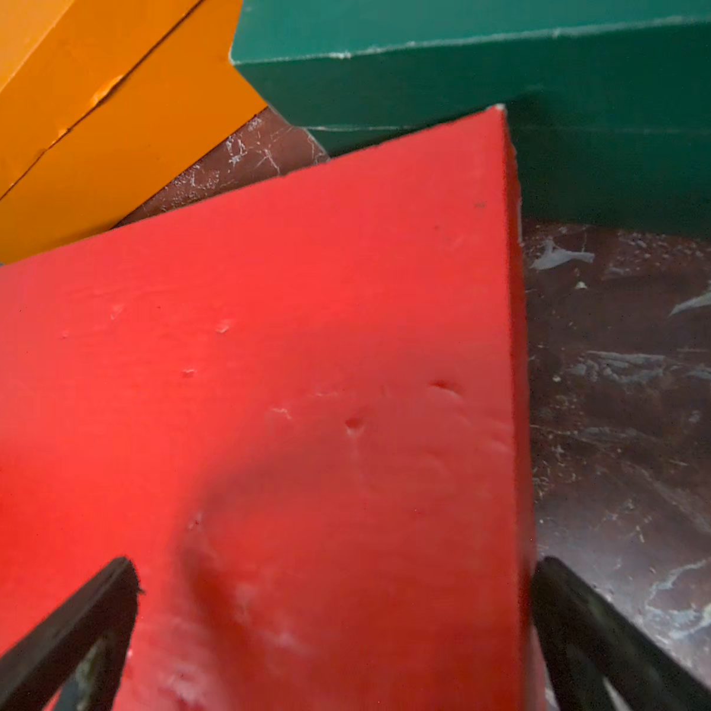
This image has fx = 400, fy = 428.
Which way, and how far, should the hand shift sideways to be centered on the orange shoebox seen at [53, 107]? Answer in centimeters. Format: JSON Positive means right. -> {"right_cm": -17.3}
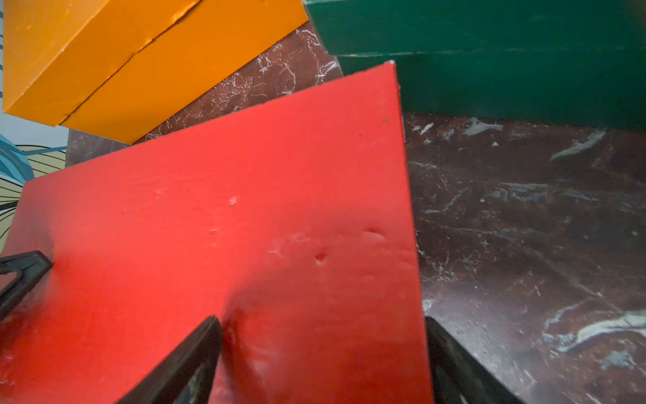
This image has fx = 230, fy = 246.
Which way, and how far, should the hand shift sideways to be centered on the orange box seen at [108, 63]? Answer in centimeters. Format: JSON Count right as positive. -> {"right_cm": -21.3}
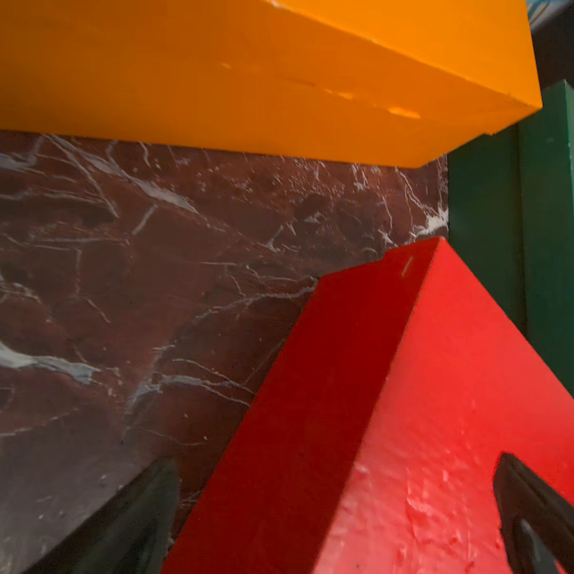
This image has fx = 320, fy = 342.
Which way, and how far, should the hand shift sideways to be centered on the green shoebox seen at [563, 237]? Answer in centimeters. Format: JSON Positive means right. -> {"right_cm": 18.4}
